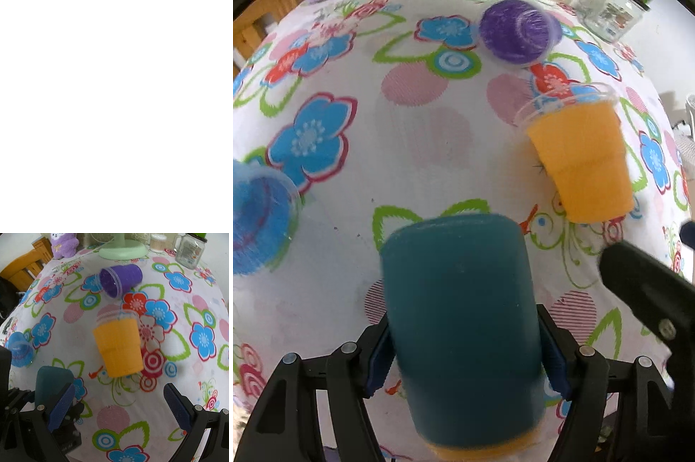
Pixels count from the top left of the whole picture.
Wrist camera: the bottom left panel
(1) depth of the purple cup near (120, 281)
(in inches)
Solution: 6.6 inches
(2) depth of the orange cup near (120, 346)
(in inches)
Solution: 5.5 inches
(3) depth of the spot at pixel (73, 359)
(in inches)
Solution: 8.0 inches
(4) depth of the spot at pixel (45, 283)
(in inches)
Solution: 11.4 inches
(5) depth of the flowered tablecloth near (183, 373)
(in inches)
Solution: 6.7 inches
(6) depth of the spot at pixel (44, 277)
(in inches)
Solution: 12.0 inches
(7) What's the distance from my viewpoint to the spot at pixel (141, 395)? (in inches)
Solution: 6.7 inches
(8) distance from the spot at pixel (44, 277) to the orange cup near (120, 346)? (in inches)
Solution: 16.7 inches
